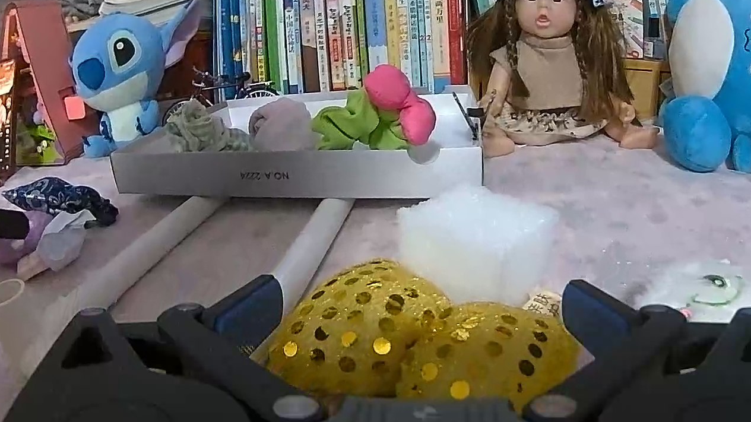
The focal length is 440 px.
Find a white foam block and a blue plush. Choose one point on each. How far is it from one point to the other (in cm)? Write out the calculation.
White foam block: at (477, 241), depth ≈ 19.0 cm
Blue plush: at (741, 69), depth ≈ 35.6 cm
Gap across the image ≈ 32.5 cm
Depth gap = 35.6 − 19.0 = 16.6 cm
Total distance = √(gap across the image² + depth gap²) = √(32.5² + 16.6²) = 36.5 cm
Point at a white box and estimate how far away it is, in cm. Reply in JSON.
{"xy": [295, 173], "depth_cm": 28.8}
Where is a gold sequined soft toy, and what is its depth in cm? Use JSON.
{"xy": [420, 339], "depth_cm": 14.8}
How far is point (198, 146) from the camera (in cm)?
30.6
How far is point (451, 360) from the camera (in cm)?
13.4
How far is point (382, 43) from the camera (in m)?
0.602
